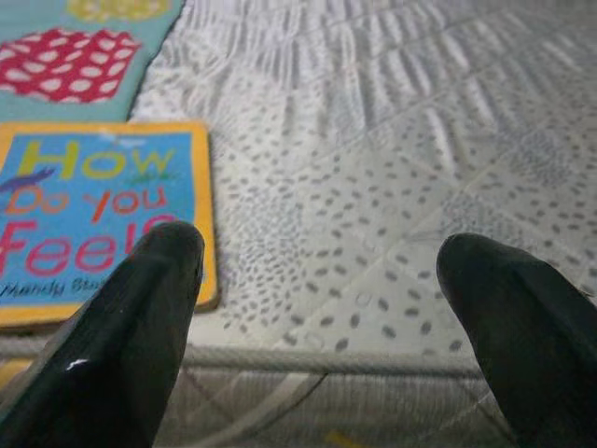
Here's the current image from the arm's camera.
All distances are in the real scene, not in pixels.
> Point (417, 48) is how far from point (354, 116)? Answer in a sentence.
The direct distance between point (354, 116) and point (417, 48) works out to 19.8 cm.
> If I drew a straight line from point (193, 234) to point (546, 286), how long would it be? Answer in a sentence.
The straight-line distance between point (193, 234) and point (546, 286) is 7.8 cm.
> How much distance separates the camera from point (262, 387)? Answer in a sentence.
Seen from the camera, point (262, 387) lies at a depth of 20.5 cm.
> What's the z-distance of point (354, 116) from the camera? Answer in a sentence.
Judging by eye, point (354, 116) is 37.3 cm from the camera.
> what depth is point (417, 48) at
Answer in a sentence.
From where the picture was taken, point (417, 48) is about 49.1 cm away.
> For this image, determine the depth of point (546, 286). Answer in a sentence.
The distance between the lens and point (546, 286) is 6.9 cm.
